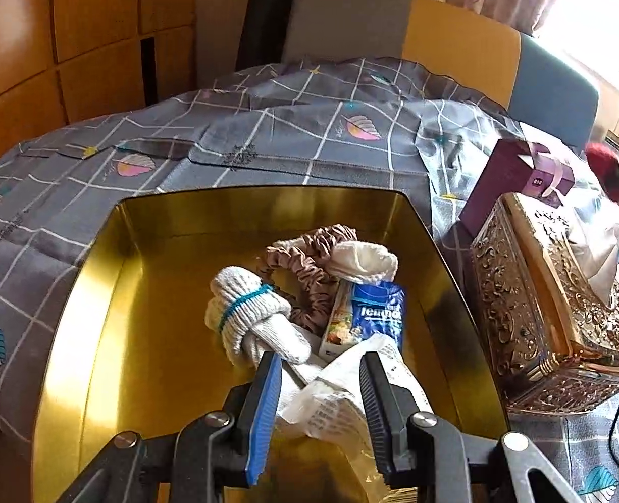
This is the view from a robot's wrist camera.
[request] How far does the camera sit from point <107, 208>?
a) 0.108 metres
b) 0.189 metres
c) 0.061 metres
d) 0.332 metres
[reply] d)
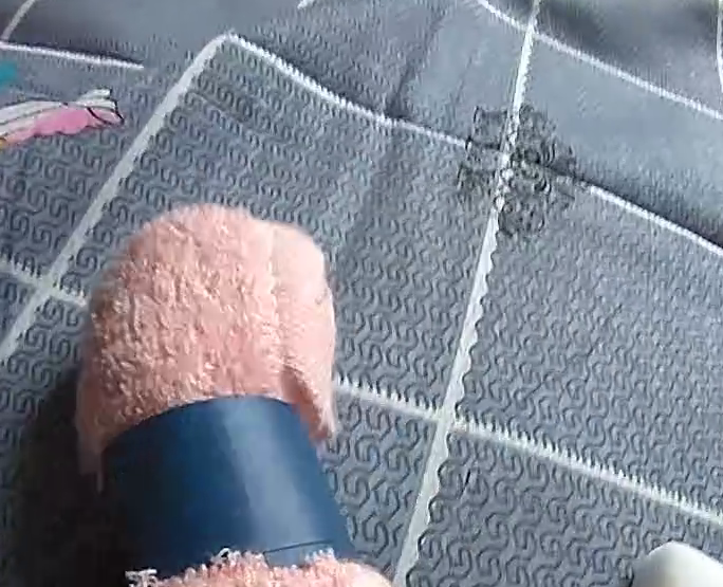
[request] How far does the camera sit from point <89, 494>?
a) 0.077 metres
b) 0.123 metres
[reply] b)
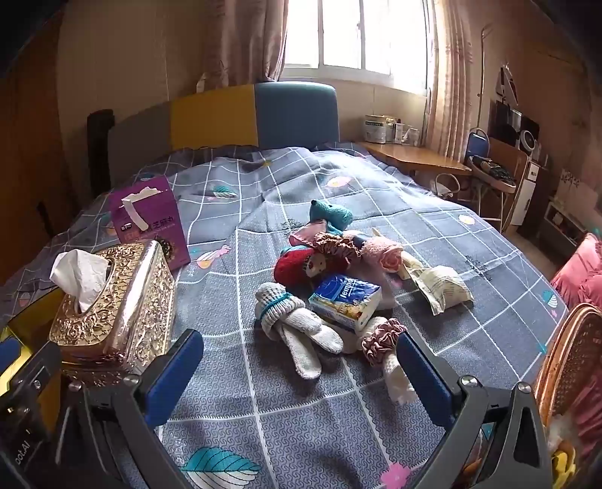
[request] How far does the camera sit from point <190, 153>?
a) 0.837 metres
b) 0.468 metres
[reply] a)
